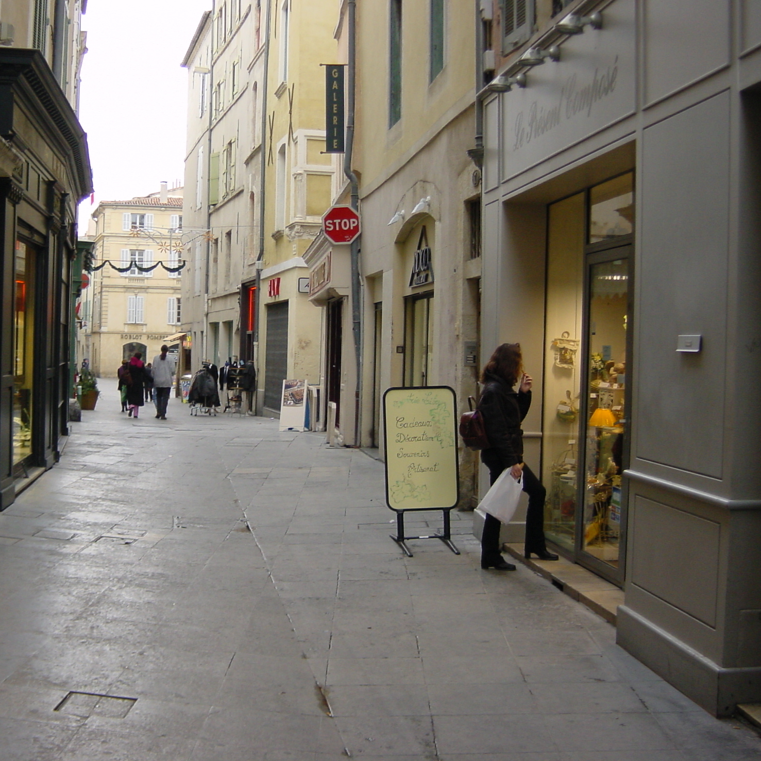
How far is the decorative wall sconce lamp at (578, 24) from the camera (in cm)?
581.6
